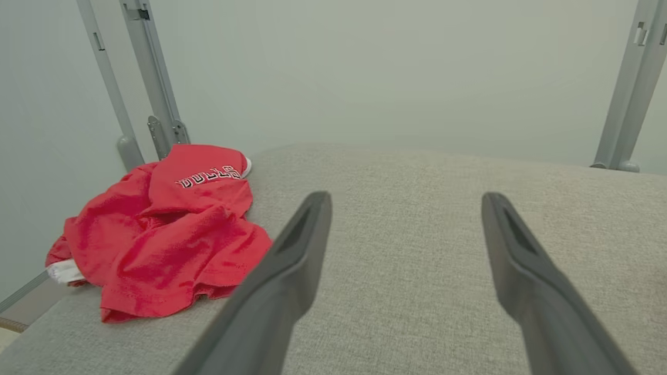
What's farther from the viewpoint: the surface at [166, 262] or the surface at [562, 8]?
[A] the surface at [166, 262]
[B] the surface at [562, 8]
B
The surface at [368, 8] is how far from the camera?
[A] 33.9 centimeters
[B] 69.8 centimeters
B
closest to cam between the surface at [613, 133] and the surface at [59, 93]?
[A] the surface at [59, 93]
[B] the surface at [613, 133]
B
